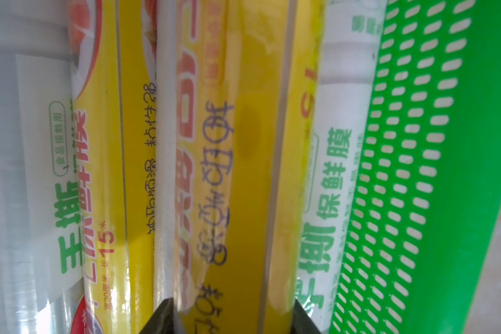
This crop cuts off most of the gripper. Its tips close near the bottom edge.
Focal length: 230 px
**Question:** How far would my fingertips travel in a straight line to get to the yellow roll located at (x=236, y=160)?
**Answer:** Roughly 6.7cm

